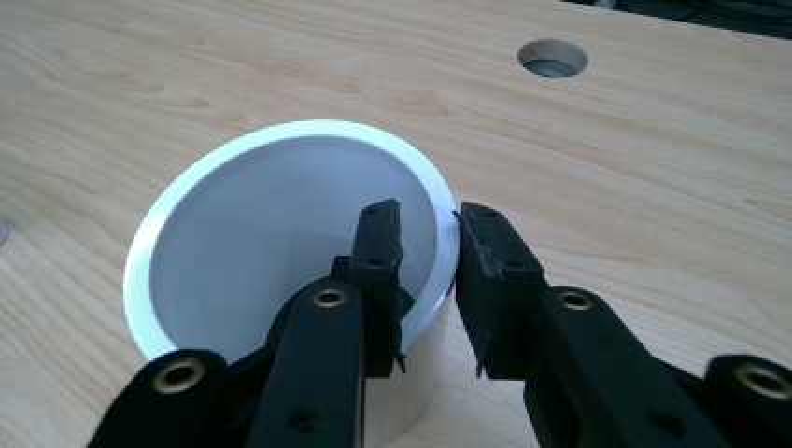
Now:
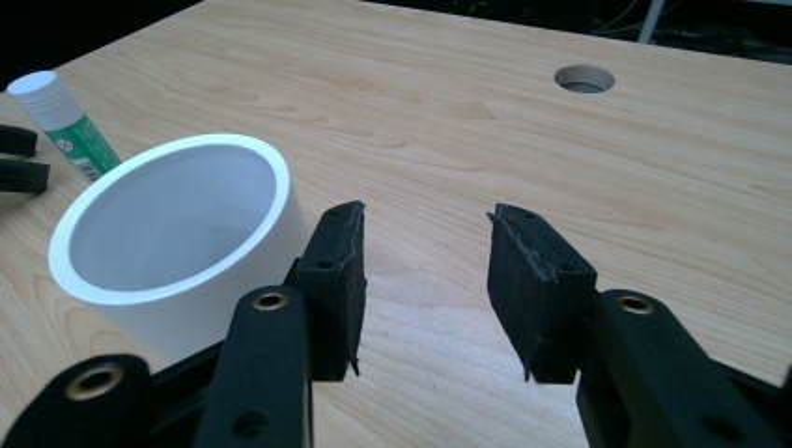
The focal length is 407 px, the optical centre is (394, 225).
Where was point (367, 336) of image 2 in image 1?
hidden
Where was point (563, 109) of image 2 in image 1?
[528, 99]
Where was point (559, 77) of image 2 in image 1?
[523, 55]
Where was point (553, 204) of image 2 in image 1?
[518, 232]
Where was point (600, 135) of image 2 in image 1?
[572, 134]
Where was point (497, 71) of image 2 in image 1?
[452, 49]
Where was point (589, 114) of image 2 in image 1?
[559, 106]
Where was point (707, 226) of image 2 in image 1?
[696, 257]
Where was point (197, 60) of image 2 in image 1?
[86, 35]
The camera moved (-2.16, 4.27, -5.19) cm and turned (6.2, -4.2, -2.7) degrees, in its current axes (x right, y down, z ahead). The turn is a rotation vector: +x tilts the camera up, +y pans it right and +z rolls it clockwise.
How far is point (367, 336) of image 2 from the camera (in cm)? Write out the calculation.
Same point in image 1: hidden, so can't triangulate
Depth by eye ≈ 20.7 cm
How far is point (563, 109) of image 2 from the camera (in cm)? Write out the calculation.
Same point in image 1: (528, 99)
Lens distortion: small
With the camera's turn undone = (528, 99) rotated by (-6.2, 4.2, 2.7) degrees = (563, 150)
Shift in y = 150 - 109 = 41 px
Pixels from centre = 150 - 225 = -75 px
Depth = (focal length · move down - pixels from centre · move ahead) / shift = (407 · 4.27 - (-75) · (-5.19)) / 41 = (1737.89 - 389.25) / 41 = 1348.64 / 41 = 32.9 cm
